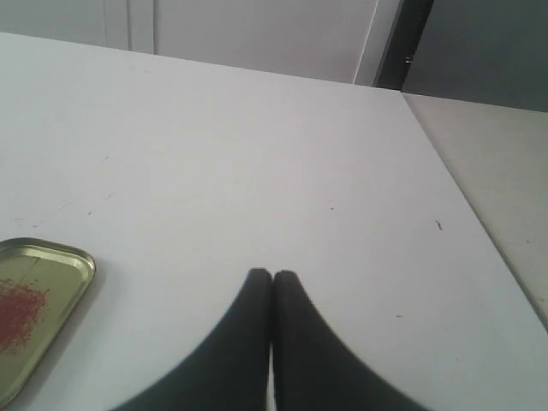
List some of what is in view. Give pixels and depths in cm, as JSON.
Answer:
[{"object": "gold lid", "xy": [38, 295], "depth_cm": 31.0}]

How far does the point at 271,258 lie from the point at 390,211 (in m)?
0.155

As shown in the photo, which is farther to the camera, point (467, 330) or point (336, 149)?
point (336, 149)

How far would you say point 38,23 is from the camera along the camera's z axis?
782mm

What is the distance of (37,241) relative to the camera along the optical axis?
0.342 m

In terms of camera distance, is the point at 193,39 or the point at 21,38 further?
the point at 193,39

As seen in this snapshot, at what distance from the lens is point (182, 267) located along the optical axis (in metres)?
0.351

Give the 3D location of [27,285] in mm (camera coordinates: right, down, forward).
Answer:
(-181, 73, 315)

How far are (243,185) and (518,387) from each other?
293mm

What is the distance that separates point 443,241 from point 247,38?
553 mm

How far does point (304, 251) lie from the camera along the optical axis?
386 millimetres

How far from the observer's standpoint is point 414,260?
15.62 inches

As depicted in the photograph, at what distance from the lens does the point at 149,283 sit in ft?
1.093

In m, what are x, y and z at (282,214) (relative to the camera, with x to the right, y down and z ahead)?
(0.009, 0.028, 0.422)

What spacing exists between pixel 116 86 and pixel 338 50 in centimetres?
42.9

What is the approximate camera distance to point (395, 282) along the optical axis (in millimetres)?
371

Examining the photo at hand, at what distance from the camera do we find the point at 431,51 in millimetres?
831

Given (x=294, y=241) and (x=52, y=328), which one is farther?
(x=294, y=241)
